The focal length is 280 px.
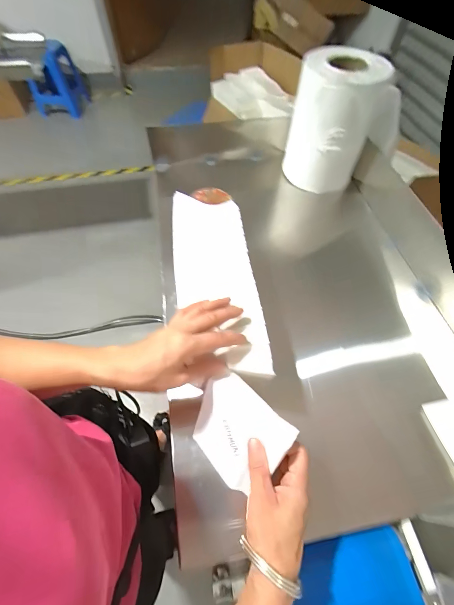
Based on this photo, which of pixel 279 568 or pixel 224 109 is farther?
pixel 224 109

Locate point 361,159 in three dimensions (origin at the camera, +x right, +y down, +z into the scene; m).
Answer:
(0.325, -0.344, 0.677)

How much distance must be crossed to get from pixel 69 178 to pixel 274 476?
2552 mm

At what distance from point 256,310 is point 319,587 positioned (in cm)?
33.5

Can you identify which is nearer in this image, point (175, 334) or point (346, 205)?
point (175, 334)

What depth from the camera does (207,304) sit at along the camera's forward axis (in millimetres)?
352

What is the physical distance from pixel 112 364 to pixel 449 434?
473 mm

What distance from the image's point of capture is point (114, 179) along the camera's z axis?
2248 millimetres

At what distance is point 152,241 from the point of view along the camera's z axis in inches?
74.70

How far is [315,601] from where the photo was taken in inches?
12.74

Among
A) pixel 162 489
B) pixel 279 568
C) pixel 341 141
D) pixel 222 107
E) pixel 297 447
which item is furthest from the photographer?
pixel 222 107

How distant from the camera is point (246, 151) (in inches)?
29.35

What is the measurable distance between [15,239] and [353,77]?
2.056 metres

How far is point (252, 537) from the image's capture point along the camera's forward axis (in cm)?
27.0

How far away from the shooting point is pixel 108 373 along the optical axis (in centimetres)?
29.1

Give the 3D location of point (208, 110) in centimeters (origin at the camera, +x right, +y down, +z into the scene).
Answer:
(-13.4, -140.4, 205.4)

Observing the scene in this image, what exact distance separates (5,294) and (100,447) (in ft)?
6.831

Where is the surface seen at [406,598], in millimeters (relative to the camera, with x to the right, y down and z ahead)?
(207, 341, 324)

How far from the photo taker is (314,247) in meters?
0.822

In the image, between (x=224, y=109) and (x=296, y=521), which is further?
(x=224, y=109)

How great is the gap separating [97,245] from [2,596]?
80.01 inches

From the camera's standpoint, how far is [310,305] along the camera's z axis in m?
0.758

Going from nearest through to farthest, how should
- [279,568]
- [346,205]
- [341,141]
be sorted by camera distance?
1. [279,568]
2. [341,141]
3. [346,205]
